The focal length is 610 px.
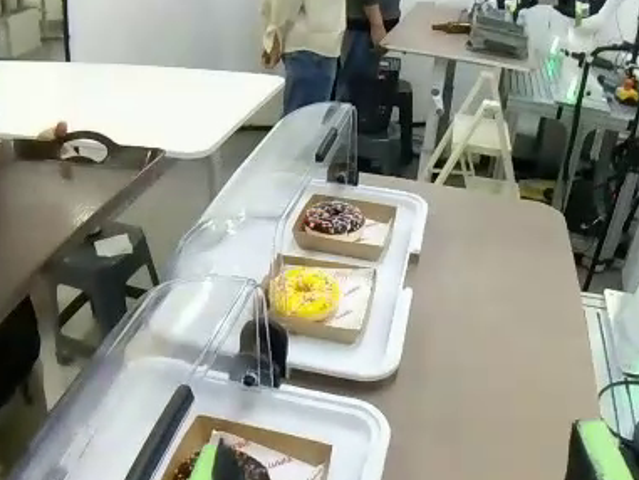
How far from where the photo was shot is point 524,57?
2.161m

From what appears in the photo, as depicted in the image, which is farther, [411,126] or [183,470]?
[411,126]

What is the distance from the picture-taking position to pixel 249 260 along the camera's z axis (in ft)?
1.906

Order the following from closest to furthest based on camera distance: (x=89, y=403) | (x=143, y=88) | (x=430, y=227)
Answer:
(x=89, y=403) → (x=430, y=227) → (x=143, y=88)

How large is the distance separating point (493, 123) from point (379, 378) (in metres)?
1.446

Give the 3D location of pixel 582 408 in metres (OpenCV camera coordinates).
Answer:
(0.312, 0.199, 0.656)

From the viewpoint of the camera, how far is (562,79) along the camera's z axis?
2.418 meters

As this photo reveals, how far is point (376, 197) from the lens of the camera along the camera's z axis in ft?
3.379

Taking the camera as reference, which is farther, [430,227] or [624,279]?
[624,279]

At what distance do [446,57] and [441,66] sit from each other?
16.2 centimetres

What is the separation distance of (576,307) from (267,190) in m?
0.476

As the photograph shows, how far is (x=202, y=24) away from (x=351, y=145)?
2283 mm

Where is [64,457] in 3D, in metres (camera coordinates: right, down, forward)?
(-0.257, 0.214, 0.545)

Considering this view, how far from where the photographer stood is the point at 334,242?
885 mm

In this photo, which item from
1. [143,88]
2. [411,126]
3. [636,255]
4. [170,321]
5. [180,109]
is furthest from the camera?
[411,126]

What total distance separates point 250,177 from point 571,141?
5.904 feet

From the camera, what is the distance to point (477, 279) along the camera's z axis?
0.870m

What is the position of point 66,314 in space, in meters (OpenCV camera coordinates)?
(-0.885, 0.253, 1.987)

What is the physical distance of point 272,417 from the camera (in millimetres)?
616

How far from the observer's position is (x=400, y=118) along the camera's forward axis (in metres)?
2.996

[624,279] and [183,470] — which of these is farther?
[624,279]

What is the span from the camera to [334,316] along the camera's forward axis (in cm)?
76.8

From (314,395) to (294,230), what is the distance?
323 mm
